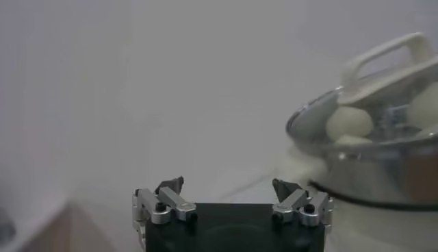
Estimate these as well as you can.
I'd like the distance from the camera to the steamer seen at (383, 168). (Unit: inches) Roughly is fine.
~8 in
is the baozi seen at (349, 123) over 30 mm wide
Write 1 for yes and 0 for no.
1
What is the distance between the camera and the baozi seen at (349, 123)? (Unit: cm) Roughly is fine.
~38 cm
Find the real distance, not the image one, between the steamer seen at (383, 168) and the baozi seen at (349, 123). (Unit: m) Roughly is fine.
~0.18 m
